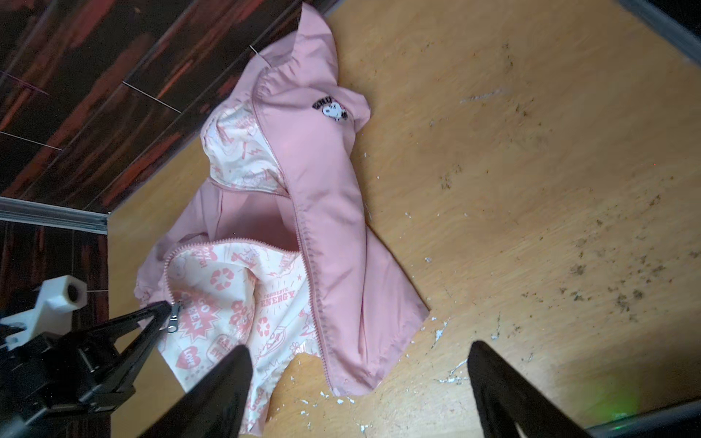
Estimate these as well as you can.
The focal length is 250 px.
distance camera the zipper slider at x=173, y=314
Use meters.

0.285 meters

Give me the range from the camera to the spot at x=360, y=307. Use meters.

0.334 meters

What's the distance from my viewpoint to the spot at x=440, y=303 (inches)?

12.6 inches

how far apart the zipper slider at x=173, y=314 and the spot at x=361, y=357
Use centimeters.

23.5 centimeters

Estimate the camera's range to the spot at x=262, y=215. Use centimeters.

44.6 centimeters

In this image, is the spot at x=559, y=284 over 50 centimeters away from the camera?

no

